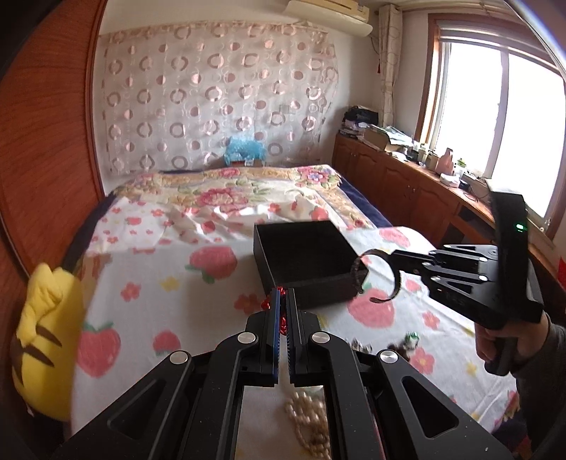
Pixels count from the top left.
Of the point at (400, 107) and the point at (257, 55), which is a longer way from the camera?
The point at (400, 107).
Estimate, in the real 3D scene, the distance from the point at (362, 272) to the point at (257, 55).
Approx. 207 cm.
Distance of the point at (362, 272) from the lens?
Approx. 26 cm.
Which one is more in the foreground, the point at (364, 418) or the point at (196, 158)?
The point at (364, 418).
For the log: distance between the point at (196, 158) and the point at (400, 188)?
Approx. 180 cm.
